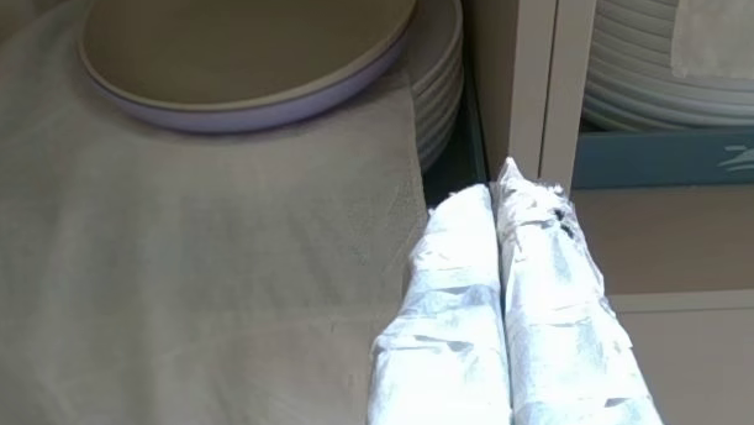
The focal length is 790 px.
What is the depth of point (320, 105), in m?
0.387
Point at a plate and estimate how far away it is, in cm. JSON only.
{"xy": [248, 19], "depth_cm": 46.4}
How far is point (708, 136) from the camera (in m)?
0.450
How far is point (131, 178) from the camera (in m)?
0.393
